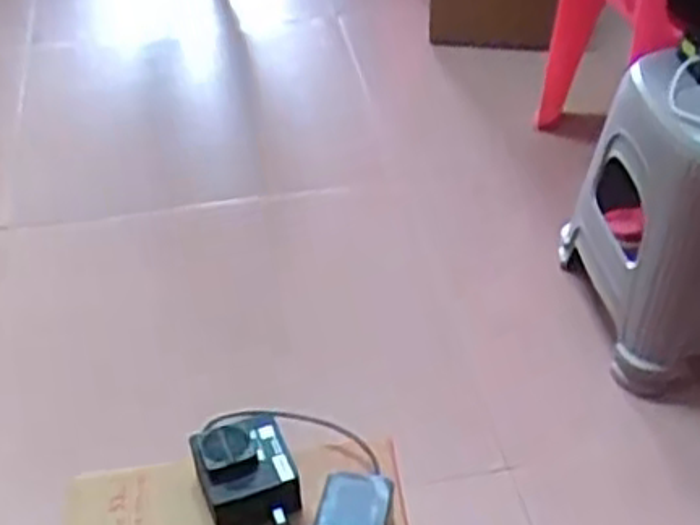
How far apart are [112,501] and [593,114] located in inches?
52.18

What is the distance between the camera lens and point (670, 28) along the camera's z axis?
4.177 feet

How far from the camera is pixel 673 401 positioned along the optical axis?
1161 mm

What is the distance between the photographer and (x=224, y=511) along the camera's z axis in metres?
0.748

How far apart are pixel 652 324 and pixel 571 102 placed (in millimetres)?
735

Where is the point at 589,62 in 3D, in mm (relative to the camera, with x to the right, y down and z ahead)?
(442, -369, 1776)

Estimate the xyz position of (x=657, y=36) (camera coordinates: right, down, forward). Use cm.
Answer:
(40.9, -30.1, 127.4)

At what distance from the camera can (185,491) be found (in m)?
0.801

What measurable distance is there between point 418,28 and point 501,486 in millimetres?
1578

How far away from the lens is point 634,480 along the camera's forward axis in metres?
1.079

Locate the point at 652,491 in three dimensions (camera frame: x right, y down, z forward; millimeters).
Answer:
(349, 265, 1075)

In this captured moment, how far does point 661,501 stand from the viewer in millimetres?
1070

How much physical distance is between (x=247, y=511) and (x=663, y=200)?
613 millimetres

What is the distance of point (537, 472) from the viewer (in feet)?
3.533

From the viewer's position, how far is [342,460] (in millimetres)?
838

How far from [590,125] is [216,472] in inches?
50.64

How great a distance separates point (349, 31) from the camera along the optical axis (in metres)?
2.083

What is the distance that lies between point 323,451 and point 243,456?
0.090 meters
